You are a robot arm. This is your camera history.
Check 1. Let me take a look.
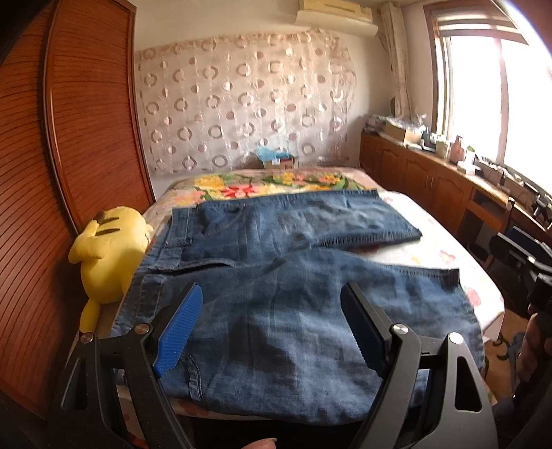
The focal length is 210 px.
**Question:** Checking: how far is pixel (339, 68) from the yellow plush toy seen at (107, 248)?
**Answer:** 2.37 meters

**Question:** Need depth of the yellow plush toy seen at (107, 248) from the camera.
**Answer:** 0.46 meters

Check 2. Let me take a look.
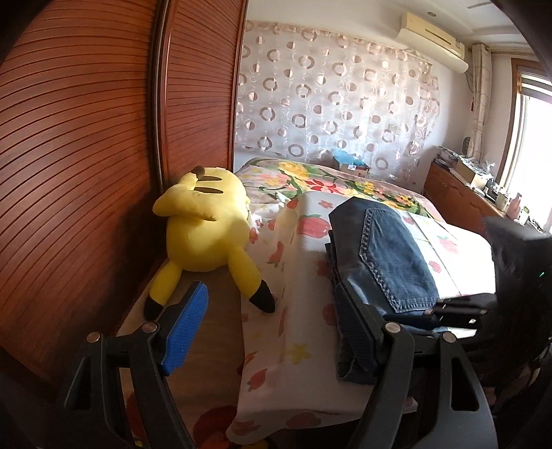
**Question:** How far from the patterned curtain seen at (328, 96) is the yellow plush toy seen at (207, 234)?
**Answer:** 1.91 meters

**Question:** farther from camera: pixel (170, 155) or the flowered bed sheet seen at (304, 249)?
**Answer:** pixel (170, 155)

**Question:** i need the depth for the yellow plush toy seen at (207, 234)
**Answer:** 0.46 meters

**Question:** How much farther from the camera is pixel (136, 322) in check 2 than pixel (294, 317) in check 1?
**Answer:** 0.16 meters

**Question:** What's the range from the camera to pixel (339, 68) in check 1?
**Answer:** 1.62 meters

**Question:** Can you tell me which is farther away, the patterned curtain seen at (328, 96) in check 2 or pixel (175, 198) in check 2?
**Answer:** the patterned curtain seen at (328, 96) in check 2

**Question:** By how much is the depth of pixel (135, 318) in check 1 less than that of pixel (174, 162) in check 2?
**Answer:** 0.42 meters

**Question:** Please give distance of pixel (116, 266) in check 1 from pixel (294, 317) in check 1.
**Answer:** 0.51 meters

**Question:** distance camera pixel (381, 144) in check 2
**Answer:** 1.84 meters

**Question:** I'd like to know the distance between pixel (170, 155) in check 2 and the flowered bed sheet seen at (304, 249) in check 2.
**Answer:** 0.56 meters

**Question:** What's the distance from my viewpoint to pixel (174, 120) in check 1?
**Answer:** 1.75 meters

